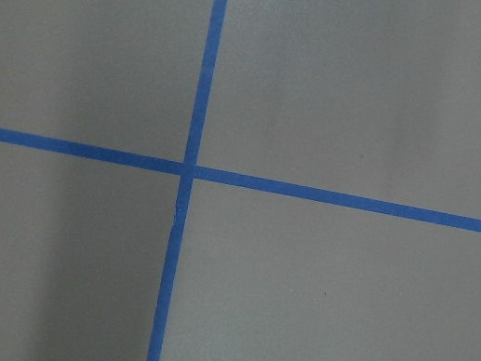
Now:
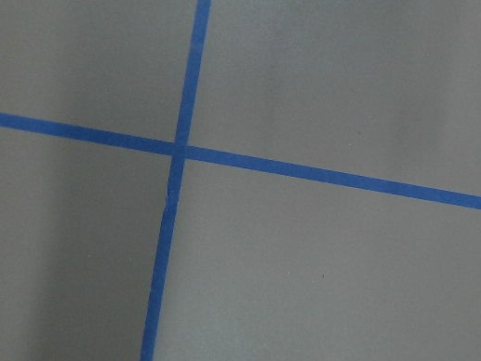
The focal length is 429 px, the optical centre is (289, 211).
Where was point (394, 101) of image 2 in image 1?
[397, 126]
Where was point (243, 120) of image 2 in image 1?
[250, 142]
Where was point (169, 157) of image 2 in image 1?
[178, 177]
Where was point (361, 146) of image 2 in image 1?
[364, 169]
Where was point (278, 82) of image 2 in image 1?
[285, 106]
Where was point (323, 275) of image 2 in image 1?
[325, 293]
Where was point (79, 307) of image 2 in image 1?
[87, 321]
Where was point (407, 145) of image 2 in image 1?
[409, 169]
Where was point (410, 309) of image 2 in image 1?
[409, 327]
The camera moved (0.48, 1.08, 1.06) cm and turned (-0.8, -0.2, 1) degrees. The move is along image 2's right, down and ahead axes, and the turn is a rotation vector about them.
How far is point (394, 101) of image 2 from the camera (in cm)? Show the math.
Same point in image 1: (397, 126)
Lens distortion: small
Corrected for the turn = (397, 126) rotated by (0.8, 0.2, -1) degrees = (397, 118)
Parallax in y = 118 - 101 = 17 px
Pixels from centre = 118 - 211 = -93 px
Depth = (focal length × move down - pixels from centre × move ahead) / parallax = (429 × 1.08 - (-93) × 1.06) / 17 = (463.32 - (-98.58)) / 17 = 561.9 / 17 = 33.1 cm
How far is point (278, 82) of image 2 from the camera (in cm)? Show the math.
Same point in image 1: (285, 106)
Lens distortion: small
Corrected for the turn = (285, 106) rotated by (0.8, 0.2, -1) degrees = (285, 100)
Parallax in y = 100 - 82 = 18 px
Pixels from centre = 100 - 211 = -111 px
Depth = (focal length × move down - pixels from centre × move ahead) / parallax = (429 × 1.08 - (-111) × 1.06) / 18 = (463.32 - (-117.66)) / 18 = 580.98 / 18 = 32.3 cm
